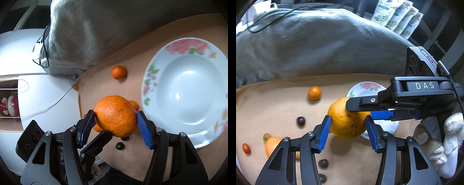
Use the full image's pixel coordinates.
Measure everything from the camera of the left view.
(1) How far is the empty floral plate @ <150, 68> away from the point at <132, 93>?
Solution: It comes to 86 mm.
(2) From this vantage point, how far off is the point at <97, 89>?
Solution: Around 323 mm.
(3) Depth estimate for the empty floral plate @ <150, 68>, please.
Solution: The depth is 138 mm.
(4) How far would I have to move to get from the point at <167, 73> to the point at <174, 103> in a straight line?
Solution: They're about 55 mm apart.
(5) How far away from the viewer does the point at <174, 103> sit?
Solution: It's 127 mm away.
(6) What depth would a depth sensor at the camera report for the point at <103, 45>?
Solution: The camera is 161 mm from the point at <103, 45>.
(7) which one closer to camera, the point at <132, 93> or the point at <167, 73>?
Solution: the point at <167, 73>
